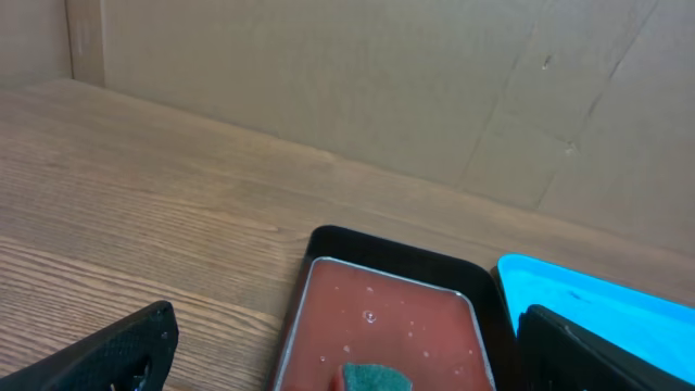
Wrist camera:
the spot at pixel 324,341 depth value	28.2 centimeters
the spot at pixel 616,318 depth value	40.5 centimeters
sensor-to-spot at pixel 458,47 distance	53.0 centimeters
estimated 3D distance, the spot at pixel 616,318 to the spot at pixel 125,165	61.4 centimeters
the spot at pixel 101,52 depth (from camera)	59.8 centimeters
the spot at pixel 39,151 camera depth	41.3 centimeters
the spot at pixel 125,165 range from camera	43.2 centimeters
